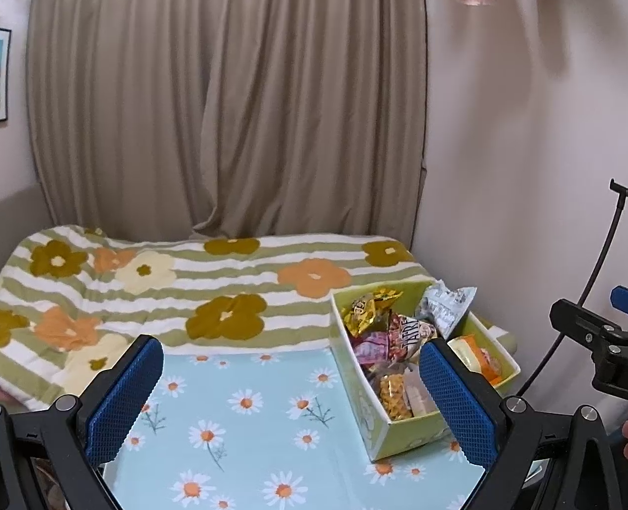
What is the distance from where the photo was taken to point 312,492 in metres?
0.34

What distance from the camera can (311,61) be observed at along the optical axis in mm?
1263

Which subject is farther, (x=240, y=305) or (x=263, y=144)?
(x=263, y=144)

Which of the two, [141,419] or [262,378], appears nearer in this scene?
[141,419]

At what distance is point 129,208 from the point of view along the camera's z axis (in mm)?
1473

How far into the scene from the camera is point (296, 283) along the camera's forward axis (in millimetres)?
1181

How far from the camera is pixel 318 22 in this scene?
1174 mm

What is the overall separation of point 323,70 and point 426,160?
70.8 cm

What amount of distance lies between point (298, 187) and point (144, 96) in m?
0.94

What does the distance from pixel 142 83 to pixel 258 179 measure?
799mm

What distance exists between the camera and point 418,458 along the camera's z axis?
38.7 centimetres

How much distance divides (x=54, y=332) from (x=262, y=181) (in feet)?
3.86

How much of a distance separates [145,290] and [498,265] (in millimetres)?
1375

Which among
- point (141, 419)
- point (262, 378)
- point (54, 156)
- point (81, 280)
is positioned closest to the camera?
point (141, 419)

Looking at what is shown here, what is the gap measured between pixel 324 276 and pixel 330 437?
2.742 ft

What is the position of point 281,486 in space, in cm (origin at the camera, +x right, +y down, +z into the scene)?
(-3.9, 33.1, 34.4)

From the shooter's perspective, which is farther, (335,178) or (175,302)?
(335,178)

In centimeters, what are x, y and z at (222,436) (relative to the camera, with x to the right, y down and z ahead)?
(-14.1, 29.2, 41.2)

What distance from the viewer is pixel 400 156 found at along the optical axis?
155.6 cm

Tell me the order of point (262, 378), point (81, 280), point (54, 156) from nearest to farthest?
point (262, 378) < point (81, 280) < point (54, 156)

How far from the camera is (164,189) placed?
1457 millimetres

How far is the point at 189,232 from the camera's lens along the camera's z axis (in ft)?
5.19

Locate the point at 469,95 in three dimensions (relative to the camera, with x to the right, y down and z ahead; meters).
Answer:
(0.690, -0.687, 1.076)
